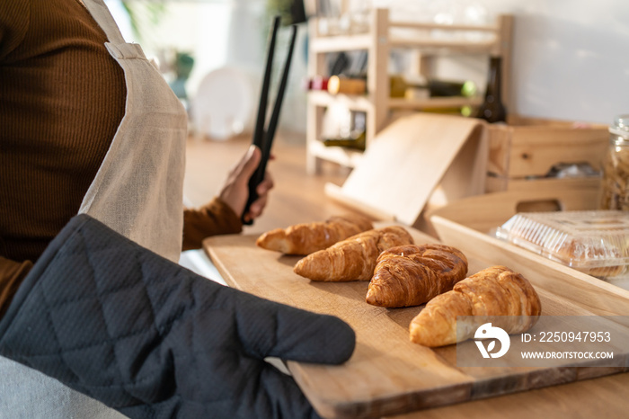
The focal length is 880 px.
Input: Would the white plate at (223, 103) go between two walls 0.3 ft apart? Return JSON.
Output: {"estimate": false}
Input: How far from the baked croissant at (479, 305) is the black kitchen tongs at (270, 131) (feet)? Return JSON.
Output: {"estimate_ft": 1.5}
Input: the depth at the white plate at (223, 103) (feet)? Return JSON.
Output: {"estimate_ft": 9.4}
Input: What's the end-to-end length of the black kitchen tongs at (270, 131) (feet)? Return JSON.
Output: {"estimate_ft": 1.0}
